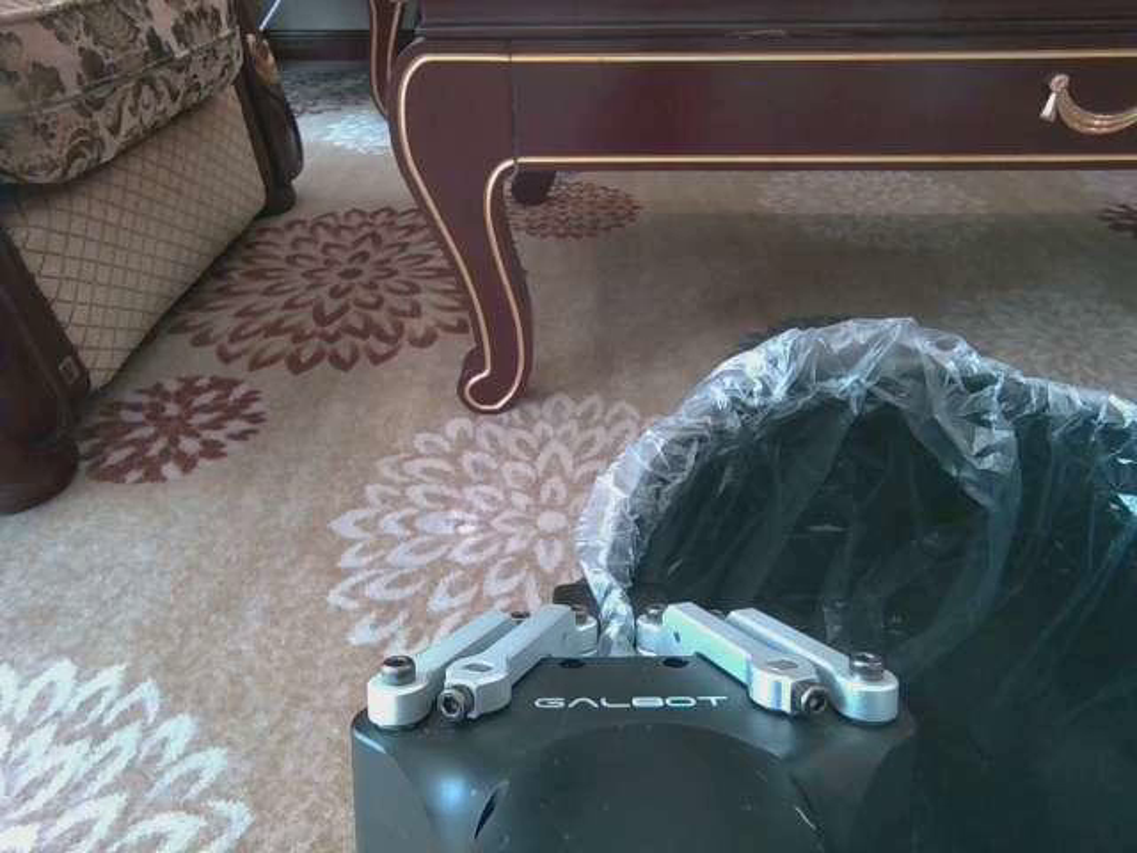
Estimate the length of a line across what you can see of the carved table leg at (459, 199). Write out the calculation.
Physical size ~ 40.0 cm
Endpoints: (447, 55), (478, 411)
Apparent size = sqrt((478 - 447)**2 + (411 - 55)**2) = 357 px
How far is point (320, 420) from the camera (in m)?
0.877
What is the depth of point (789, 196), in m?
1.444
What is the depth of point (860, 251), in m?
1.237
